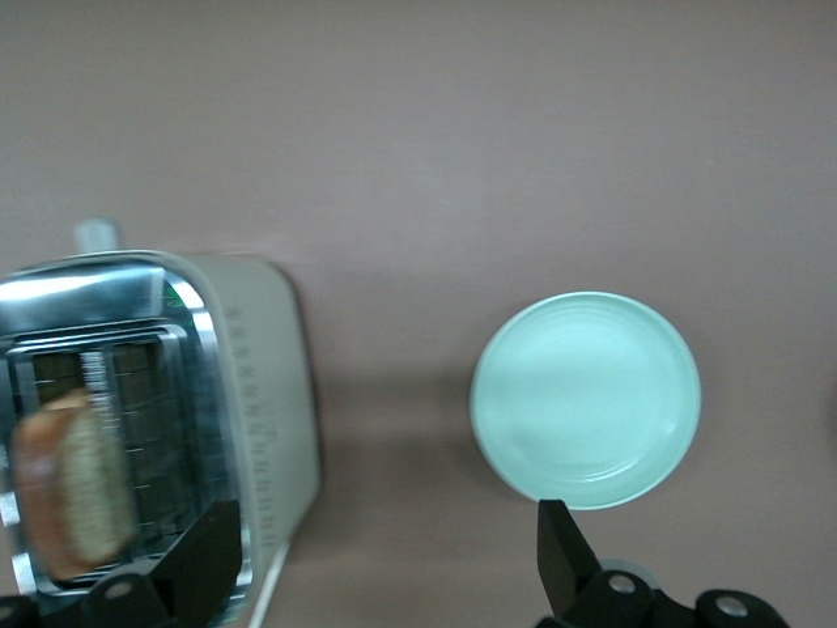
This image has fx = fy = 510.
<question>On screen, is the toaster at x=178, y=349 positioned down or up compared with the bread slice at x=68, y=465?</question>
<answer>up</answer>
<question>The pale green plate at x=585, y=391 is the goal; which way does the toaster at x=178, y=349 move relative to the camera: farther or closer?</question>
<answer>farther</answer>
<question>Keeping the toaster at x=178, y=349 where it is, which way must the pale green plate at x=585, y=391 be moved to reach it, right or left?</question>
<answer>left</answer>
<question>Keeping the bread slice at x=68, y=465 where it is, which way must the pale green plate at x=585, y=391 be moved to reach it, right or left?</question>
<answer>left</answer>
<question>Is the width of the pale green plate at x=585, y=391 under 39 cm?</question>
<answer>yep</answer>
<question>The pale green plate at x=585, y=391 is the goal; which way does the bread slice at x=68, y=465 move relative to the camera: farther or closer?</question>
<answer>farther</answer>
